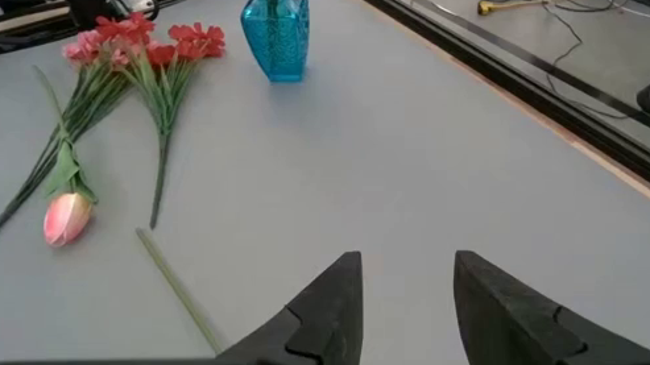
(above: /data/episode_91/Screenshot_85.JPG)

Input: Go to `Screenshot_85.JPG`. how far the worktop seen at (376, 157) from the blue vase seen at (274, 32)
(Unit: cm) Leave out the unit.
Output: 19.1
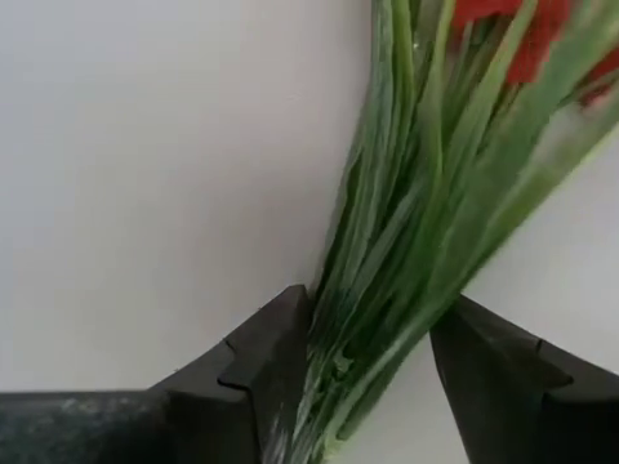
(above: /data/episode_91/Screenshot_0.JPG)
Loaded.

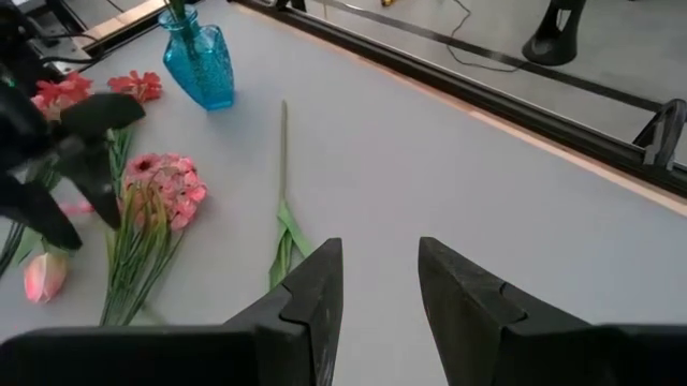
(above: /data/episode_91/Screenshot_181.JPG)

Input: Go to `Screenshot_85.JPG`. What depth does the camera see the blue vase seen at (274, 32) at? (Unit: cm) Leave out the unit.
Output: 50.6
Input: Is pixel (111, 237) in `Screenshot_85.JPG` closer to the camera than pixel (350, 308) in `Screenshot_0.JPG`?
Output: no
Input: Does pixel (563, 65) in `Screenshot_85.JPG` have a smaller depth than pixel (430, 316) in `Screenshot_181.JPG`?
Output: no
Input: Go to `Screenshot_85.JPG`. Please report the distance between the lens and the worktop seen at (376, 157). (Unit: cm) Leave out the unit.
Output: 45.4
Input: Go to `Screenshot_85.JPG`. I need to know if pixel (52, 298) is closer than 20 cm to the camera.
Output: no
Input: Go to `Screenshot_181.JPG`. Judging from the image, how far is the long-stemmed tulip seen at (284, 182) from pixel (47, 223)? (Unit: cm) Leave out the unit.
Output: 22.0
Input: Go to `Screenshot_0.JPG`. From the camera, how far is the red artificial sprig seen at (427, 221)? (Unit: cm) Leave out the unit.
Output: 10.2
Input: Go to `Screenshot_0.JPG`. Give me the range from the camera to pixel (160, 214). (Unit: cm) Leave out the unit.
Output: 10.6
